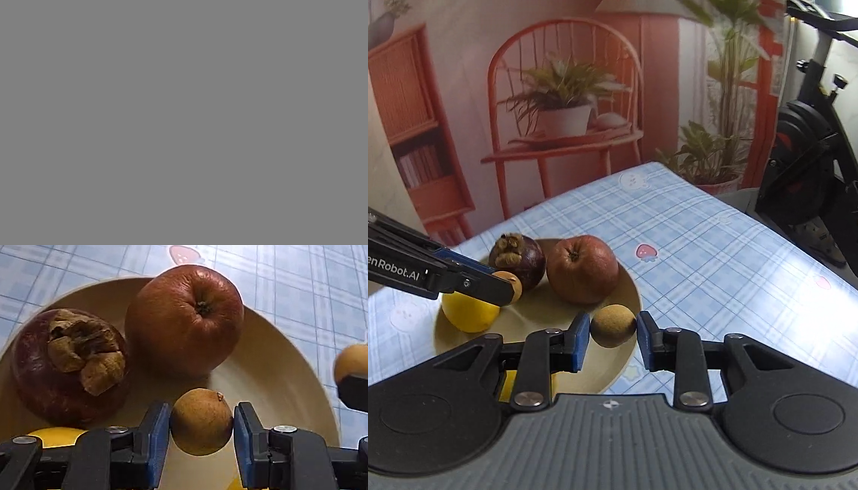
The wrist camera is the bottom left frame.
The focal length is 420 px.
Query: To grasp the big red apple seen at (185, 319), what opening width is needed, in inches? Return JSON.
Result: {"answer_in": 2.5}
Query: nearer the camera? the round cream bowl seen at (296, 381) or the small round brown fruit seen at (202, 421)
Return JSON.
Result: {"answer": "small round brown fruit"}
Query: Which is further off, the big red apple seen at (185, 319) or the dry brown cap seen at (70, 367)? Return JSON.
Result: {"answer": "big red apple"}
